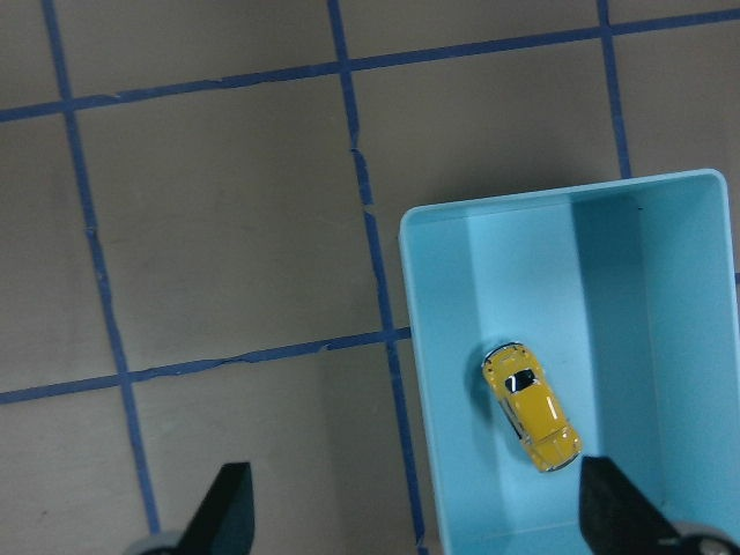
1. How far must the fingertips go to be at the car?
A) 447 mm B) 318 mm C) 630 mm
B)
